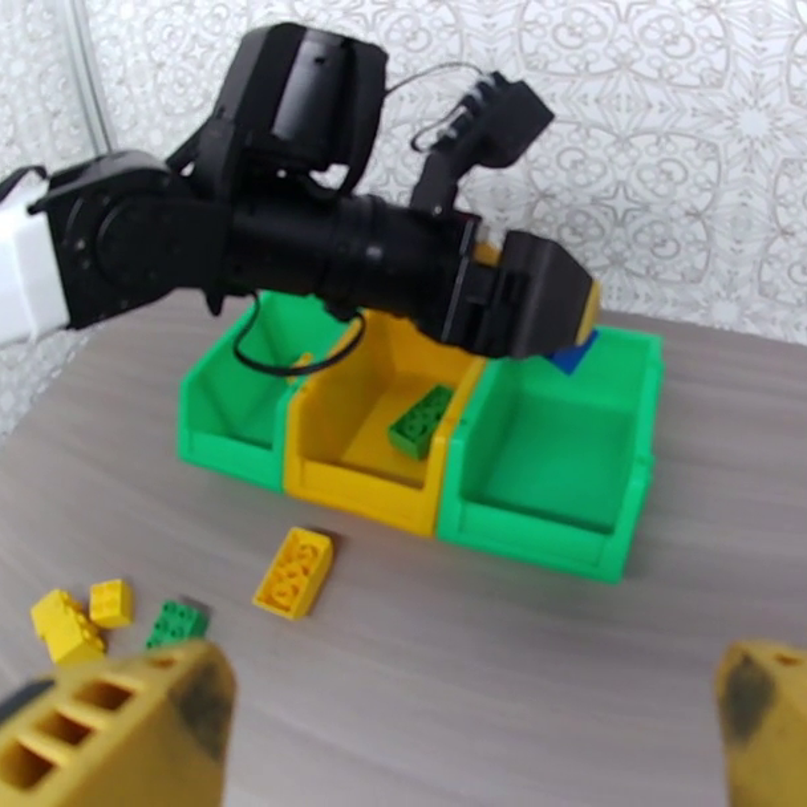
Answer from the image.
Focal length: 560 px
Q: If the right side of the image is trimmed away right up to the gripper, is the green lego located at (413, 430) removed?
A: no
Q: If the green bin located at (550, 449) slid sideways at a constant speed, which way, left or right, would get it out of the photo sooner?
A: right
Q: Is the green bin located at (550, 449) neither right of the centre nor in the exact middle of the photo?
A: no
